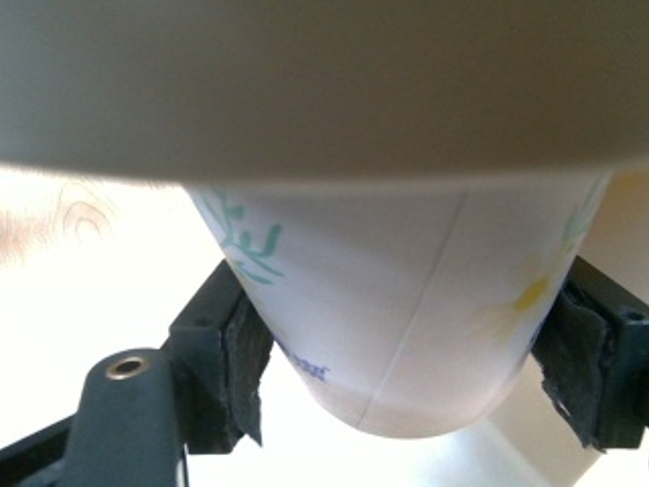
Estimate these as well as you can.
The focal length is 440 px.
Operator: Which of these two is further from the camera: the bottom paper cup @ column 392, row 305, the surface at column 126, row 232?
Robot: The surface at column 126, row 232 is more distant.
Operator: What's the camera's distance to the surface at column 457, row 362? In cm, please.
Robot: 7 centimeters from the camera.
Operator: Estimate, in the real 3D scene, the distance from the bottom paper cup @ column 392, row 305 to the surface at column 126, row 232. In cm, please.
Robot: Roughly 26 centimeters.
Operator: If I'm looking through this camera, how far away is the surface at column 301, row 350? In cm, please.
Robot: It's about 7 centimeters away.
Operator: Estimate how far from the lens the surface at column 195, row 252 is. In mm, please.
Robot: It's 269 millimeters away.
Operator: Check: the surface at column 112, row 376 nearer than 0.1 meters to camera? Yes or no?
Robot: Yes
